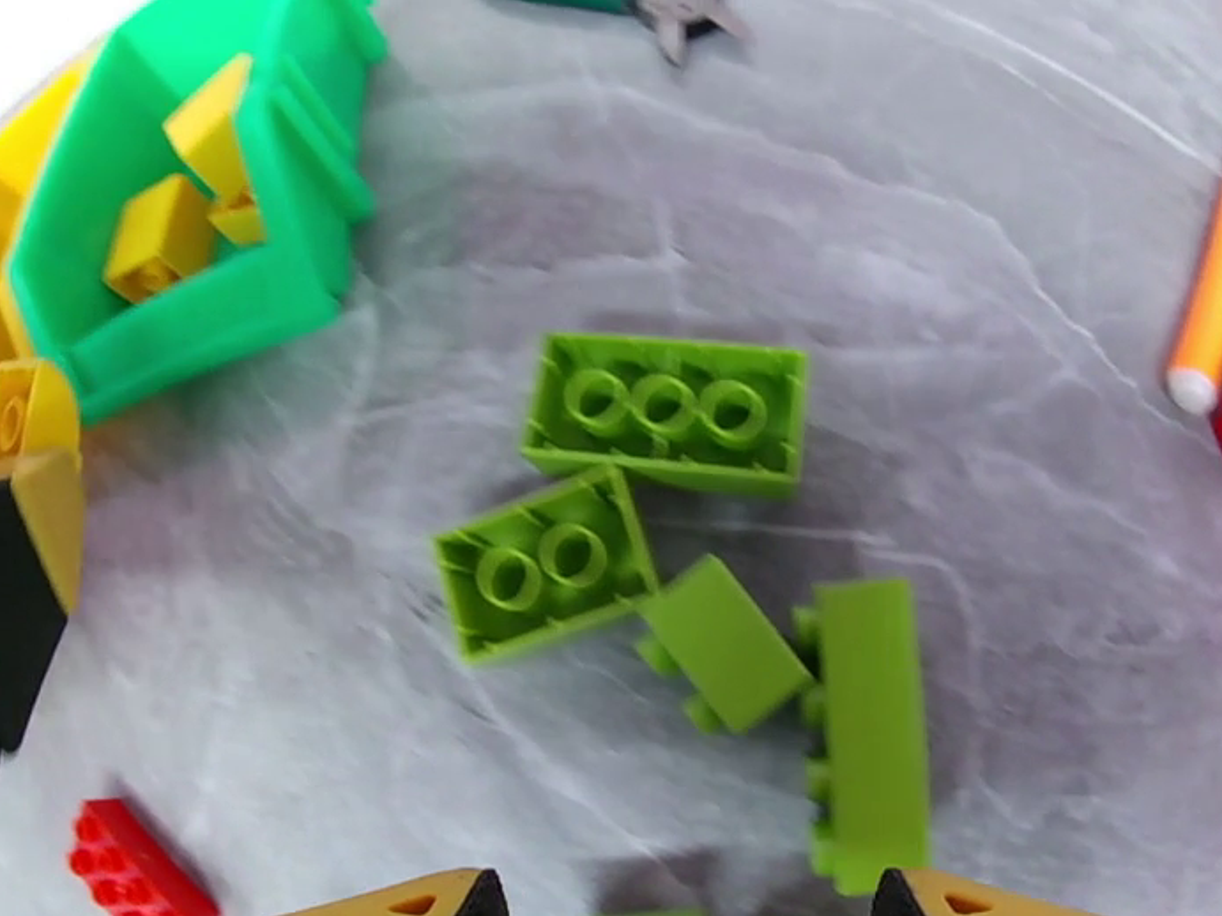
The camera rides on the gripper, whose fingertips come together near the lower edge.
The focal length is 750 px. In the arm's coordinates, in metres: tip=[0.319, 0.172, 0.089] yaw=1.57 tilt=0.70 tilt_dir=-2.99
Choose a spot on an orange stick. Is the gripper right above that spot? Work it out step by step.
Orange stick: pixel (1201, 356)
Where the gripper would land: (737, 813)
Gap right in the picture ≈ 0.133 m
Gap up in the picture ≈ 0.109 m
Picture right, in the arm's axes = (cos(yaw), sin(yaw)) = (cos(1.57), sin(1.57)) = (0.001, 1.000)
Picture up, in the arm's axes = (-sin(yaw), cos(yaw)) = (-1.000, 0.001)
Move = gap right * picture right + gap up * picture up = 0.133 * (0.001, 1.000) + 0.109 * (-1.000, 0.001) = (-0.109, 0.133) m
Target = tip + move = (0.319, 0.172) + (-0.109, 0.133) = (0.210, 0.305) m
Distance to move = sqrt((-0.109)^2 + 0.133^2) = 0.172 m
Lined up (within 0.02 m)? 0.172 >= 0.02, so no
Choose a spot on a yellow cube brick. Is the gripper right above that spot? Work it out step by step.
Yellow cube brick: pixel (165, 237)
Where the gripper would land: (737, 813)
Gap right in the picture ≈ -0.188 m
Gap up in the picture ≈ 0.172 m
Picture right, in the arm's axes = (cos(yaw), sin(yaw)) = (cos(1.57), sin(1.57)) = (0.001, 1.000)
Picture up, in the arm's axes = (-sin(yaw), cos(yaw)) = (-1.000, 0.001)
Move = gap right * picture right + gap up * picture up = -0.188 * (0.001, 1.000) + 0.172 * (-1.000, 0.001) = (-0.172, -0.188) m
Target = tip + move = (0.319, 0.172) + (-0.172, -0.188) = (0.147, -0.016) m
Distance to move = sqrt((-0.172)^2 + (-0.188)^2) = 0.255 m
Lined up (within 0.02 m)? 0.255 >= 0.02, so no
